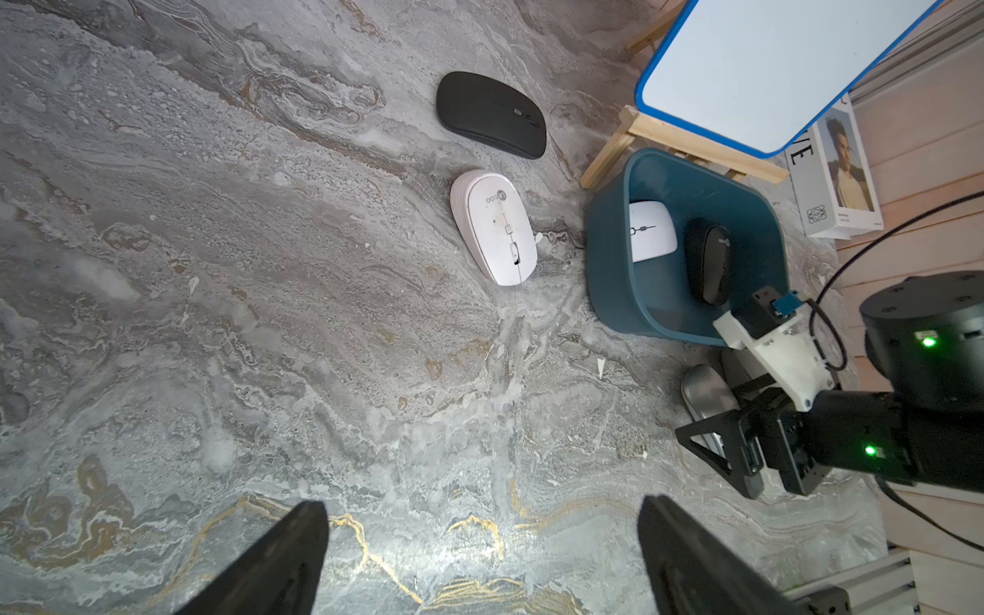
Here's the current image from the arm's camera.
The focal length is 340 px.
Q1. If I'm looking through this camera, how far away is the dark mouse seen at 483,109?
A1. Its depth is about 30 cm.

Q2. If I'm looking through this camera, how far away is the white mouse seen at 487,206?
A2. Its depth is about 28 cm.

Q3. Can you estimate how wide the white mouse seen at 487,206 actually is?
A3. Somewhere near 6 cm.

